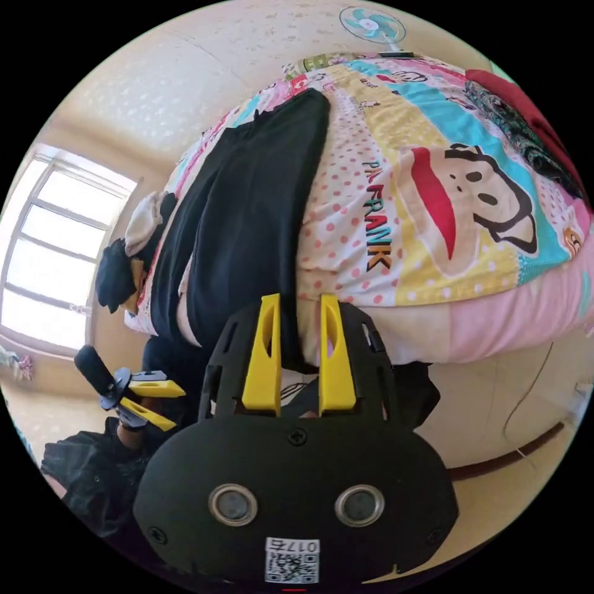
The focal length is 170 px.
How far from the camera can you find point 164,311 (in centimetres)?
37.1

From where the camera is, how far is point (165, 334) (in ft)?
1.265

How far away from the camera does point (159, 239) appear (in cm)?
62.1

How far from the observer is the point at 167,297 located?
1.204 feet

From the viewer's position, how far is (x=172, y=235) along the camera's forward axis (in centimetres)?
42.6

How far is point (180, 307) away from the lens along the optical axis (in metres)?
0.329

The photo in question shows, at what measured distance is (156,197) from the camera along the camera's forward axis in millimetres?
583
